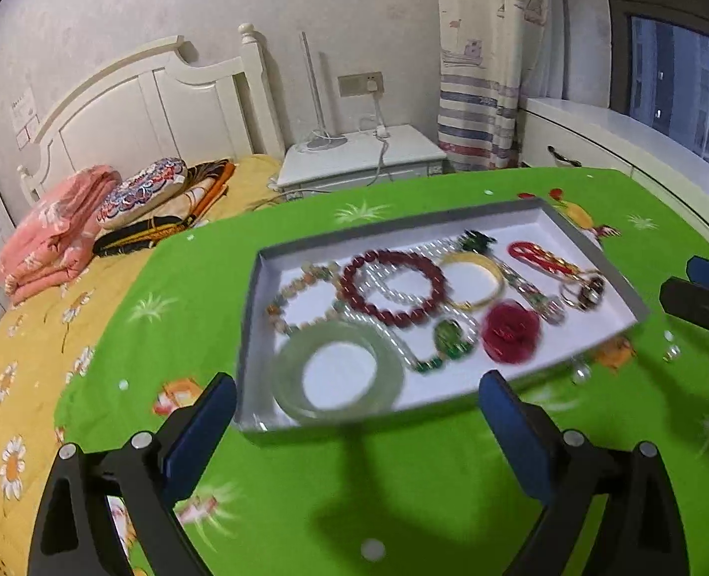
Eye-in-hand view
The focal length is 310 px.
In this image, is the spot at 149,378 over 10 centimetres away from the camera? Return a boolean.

True

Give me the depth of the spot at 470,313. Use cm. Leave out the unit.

21.5

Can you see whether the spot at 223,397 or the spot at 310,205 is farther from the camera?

spot at 310,205

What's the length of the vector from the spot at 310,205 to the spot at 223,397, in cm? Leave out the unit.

32.1

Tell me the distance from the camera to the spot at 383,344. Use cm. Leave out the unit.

19.2

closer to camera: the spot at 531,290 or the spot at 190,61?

spot at 531,290

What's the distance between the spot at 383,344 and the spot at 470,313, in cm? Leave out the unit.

7.3

